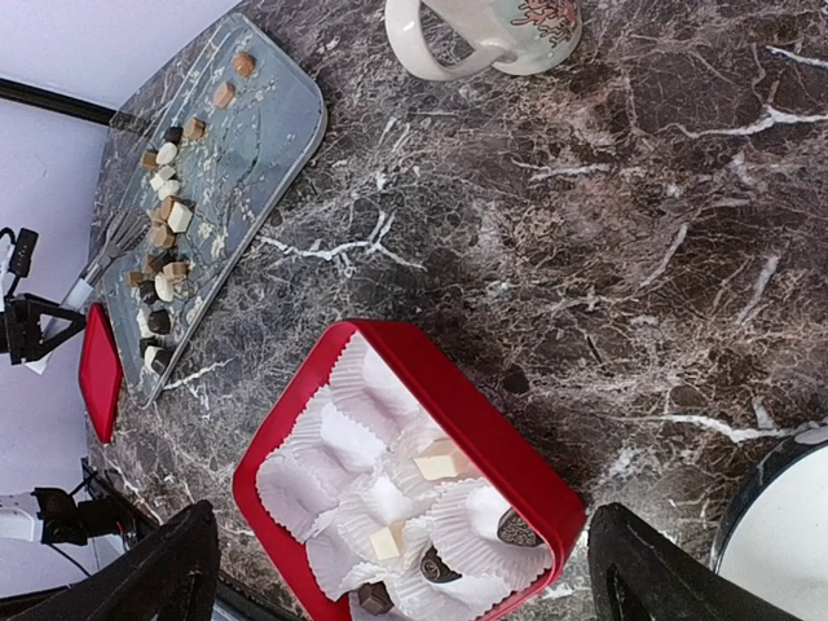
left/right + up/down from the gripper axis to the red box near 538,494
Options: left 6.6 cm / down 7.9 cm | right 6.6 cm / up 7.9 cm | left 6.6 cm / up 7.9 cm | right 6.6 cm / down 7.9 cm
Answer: right 6.6 cm / down 7.9 cm
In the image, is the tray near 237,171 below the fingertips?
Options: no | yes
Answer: no
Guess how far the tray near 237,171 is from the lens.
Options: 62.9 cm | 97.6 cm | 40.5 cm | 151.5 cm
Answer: 40.5 cm
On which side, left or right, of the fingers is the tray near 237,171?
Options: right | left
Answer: left
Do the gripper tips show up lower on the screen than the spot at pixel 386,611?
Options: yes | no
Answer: no
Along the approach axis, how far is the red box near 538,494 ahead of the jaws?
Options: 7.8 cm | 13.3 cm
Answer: 7.8 cm
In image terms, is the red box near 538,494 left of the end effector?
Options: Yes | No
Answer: No
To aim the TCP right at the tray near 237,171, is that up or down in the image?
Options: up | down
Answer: up
